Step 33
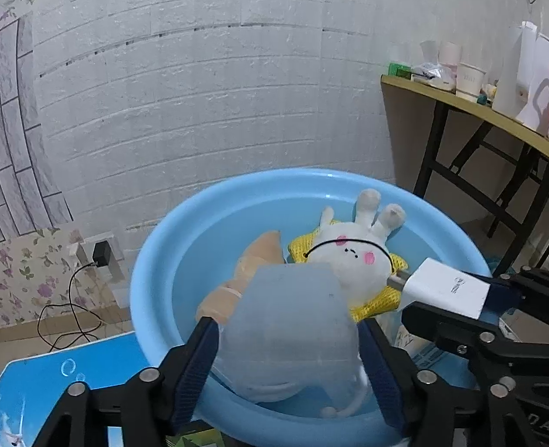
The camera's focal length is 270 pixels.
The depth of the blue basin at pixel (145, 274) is 153 millimeters.
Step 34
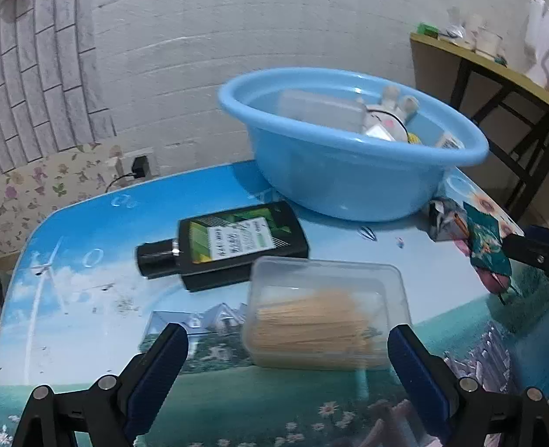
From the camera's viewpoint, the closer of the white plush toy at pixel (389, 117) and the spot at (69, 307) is the spot at (69, 307).
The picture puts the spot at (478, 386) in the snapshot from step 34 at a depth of 54 millimeters.
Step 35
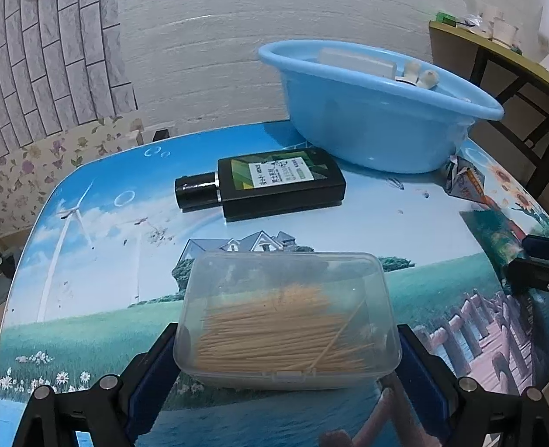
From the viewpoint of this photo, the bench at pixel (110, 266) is 162 millimeters away.
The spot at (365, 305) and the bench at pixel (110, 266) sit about 165 millimeters from each other.
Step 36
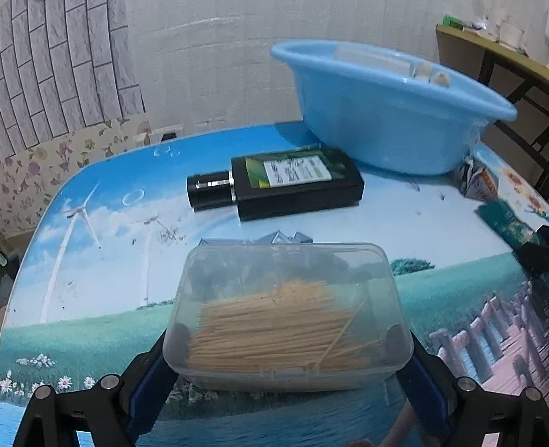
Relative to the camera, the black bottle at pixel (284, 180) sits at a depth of 176 millimeters.
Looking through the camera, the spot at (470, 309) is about 124 millimeters away.
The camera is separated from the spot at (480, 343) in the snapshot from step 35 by 114 millimeters.
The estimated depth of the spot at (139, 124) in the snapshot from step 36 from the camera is 713 millimeters.
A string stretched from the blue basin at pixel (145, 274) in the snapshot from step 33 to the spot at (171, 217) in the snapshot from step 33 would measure 63 millimeters.
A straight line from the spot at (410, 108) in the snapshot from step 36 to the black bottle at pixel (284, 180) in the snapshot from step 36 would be 103 millimeters long.
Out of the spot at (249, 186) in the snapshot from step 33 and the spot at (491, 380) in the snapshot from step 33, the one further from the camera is the spot at (249, 186) in the snapshot from step 33.
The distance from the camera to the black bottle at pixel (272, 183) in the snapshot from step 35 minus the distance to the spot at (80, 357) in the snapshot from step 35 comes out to 67 millimeters.
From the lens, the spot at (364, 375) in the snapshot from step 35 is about 79 millimeters away.
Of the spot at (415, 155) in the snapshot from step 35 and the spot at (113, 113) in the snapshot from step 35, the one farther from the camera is the spot at (113, 113) in the snapshot from step 35.
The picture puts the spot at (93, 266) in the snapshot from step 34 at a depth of 192 millimeters.
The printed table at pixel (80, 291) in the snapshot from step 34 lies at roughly 172 millimeters from the camera.
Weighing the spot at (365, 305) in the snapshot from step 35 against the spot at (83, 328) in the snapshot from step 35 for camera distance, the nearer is the spot at (365, 305) in the snapshot from step 35.
